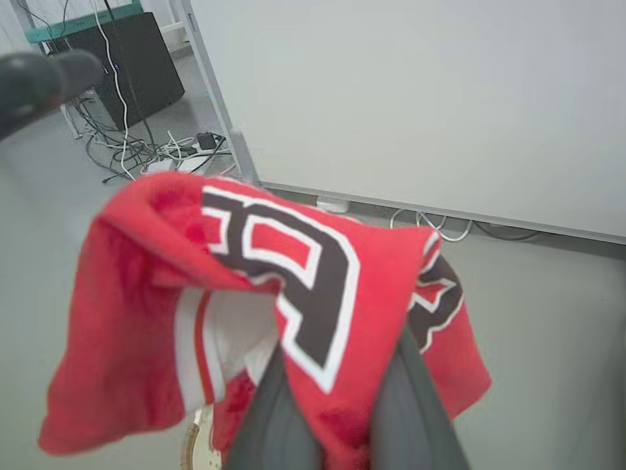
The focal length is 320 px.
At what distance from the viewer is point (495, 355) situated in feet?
1.756

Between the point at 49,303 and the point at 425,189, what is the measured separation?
0.989 metres

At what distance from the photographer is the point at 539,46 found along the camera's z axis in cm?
44.2

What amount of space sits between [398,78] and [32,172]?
174.3cm

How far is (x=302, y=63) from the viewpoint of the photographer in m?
0.658

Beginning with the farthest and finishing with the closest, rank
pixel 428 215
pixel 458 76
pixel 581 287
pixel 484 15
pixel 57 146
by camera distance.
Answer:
pixel 57 146, pixel 428 215, pixel 581 287, pixel 458 76, pixel 484 15

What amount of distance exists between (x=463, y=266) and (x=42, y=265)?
1182mm

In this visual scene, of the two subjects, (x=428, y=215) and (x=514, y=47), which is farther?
(x=428, y=215)

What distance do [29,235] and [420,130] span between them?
1.304m

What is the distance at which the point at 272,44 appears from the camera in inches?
26.10

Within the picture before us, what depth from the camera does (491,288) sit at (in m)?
0.633

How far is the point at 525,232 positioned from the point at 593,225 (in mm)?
156

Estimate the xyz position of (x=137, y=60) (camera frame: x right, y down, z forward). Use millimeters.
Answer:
(-953, -948, 1797)

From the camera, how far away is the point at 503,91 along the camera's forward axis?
508 mm

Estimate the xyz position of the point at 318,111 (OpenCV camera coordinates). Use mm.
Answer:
(12, -276, 717)

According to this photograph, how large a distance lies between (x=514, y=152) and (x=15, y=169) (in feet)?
6.968

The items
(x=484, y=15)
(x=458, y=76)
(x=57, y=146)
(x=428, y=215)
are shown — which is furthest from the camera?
(x=57, y=146)

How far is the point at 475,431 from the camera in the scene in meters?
0.460

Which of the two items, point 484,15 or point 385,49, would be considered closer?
point 484,15

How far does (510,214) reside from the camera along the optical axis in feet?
2.131

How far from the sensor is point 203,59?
0.769 meters

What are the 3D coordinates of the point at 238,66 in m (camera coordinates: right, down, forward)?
(-0.168, -0.383, 0.739)

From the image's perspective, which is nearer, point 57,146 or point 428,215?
point 428,215
